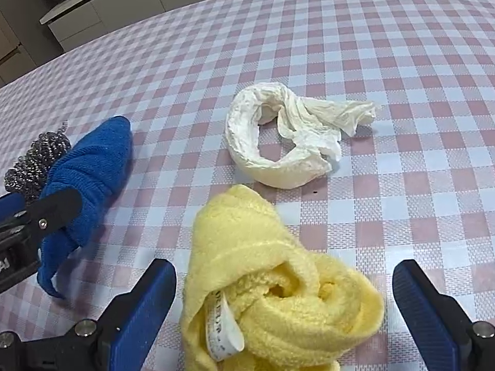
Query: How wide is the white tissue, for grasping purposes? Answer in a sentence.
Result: The white tissue measures 2.6 inches across.
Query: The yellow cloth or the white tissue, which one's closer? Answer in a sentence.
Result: In this photo, of the white tissue and the yellow cloth, the one closer to the camera is the yellow cloth.
